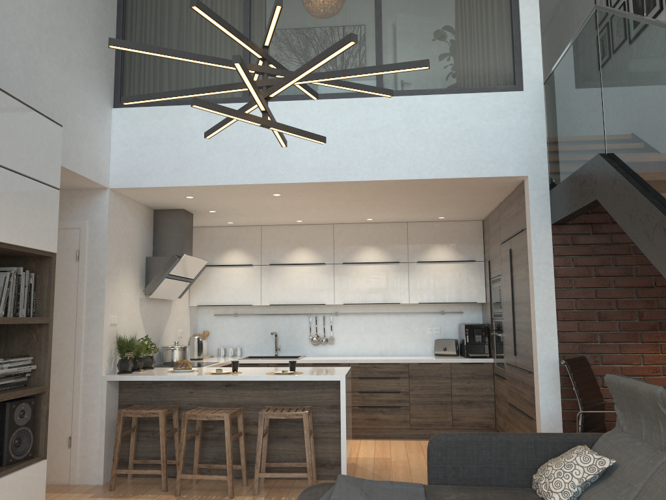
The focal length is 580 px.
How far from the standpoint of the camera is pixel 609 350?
4366 millimetres

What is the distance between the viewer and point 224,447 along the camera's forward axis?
187 inches

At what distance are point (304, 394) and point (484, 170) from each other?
91.7 inches

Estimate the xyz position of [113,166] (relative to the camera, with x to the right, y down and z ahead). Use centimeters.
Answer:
(-186, -70, 488)

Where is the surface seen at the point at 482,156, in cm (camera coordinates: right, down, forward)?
(120, -75, 462)

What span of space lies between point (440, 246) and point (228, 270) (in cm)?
250

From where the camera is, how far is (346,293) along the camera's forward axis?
6670mm

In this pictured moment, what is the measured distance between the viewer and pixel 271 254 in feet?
22.3

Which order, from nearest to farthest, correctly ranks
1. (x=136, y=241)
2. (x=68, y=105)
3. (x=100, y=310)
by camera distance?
(x=68, y=105)
(x=100, y=310)
(x=136, y=241)

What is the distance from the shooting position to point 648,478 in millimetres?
2443

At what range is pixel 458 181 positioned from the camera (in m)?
4.74

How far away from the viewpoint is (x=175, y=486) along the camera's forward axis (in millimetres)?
4509

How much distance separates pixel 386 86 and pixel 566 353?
8.41 feet

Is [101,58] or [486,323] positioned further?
[486,323]

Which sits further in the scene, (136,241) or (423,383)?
(423,383)

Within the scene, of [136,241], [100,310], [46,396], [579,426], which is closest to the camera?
[46,396]

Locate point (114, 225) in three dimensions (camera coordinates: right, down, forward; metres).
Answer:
(-1.88, -0.21, 4.96)

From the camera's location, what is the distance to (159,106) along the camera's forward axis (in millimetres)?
4913

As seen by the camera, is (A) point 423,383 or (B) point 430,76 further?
(A) point 423,383

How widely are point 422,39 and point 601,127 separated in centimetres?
185

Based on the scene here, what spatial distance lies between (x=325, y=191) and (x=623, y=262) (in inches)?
96.9

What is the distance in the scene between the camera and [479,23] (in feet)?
15.8

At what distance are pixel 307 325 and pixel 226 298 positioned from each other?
1033 mm
